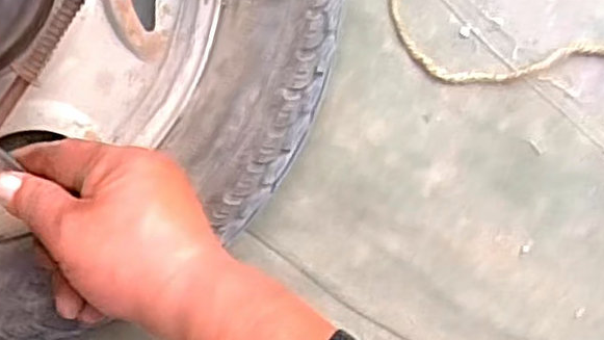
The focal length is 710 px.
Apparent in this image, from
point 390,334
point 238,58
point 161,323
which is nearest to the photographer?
point 161,323

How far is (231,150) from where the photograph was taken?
0.393 m

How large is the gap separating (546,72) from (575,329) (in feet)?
0.547

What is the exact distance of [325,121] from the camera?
462 millimetres

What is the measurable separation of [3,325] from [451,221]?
0.281 metres

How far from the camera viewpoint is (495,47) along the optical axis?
1.545ft

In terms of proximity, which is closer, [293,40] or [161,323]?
[161,323]

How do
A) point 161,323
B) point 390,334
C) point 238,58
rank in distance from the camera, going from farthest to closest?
1. point 390,334
2. point 238,58
3. point 161,323

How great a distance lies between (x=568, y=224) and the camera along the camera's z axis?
1.523ft

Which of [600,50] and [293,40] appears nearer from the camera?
[293,40]

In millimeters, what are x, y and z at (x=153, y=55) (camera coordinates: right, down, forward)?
(-89, -67, 434)

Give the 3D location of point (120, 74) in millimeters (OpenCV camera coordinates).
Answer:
(-111, -57, 439)

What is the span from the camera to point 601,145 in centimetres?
46.7

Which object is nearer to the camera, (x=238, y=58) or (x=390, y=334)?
(x=238, y=58)

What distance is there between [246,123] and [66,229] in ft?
0.389

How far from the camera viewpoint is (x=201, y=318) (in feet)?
0.946

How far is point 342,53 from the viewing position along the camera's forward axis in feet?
1.518

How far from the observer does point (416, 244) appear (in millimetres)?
462

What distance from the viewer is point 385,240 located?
0.462 metres

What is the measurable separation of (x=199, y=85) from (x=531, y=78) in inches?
8.53

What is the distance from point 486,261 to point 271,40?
0.200 meters

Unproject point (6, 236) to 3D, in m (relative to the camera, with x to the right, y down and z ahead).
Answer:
(-0.168, 0.038, 0.400)

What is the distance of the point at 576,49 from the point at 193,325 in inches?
12.41
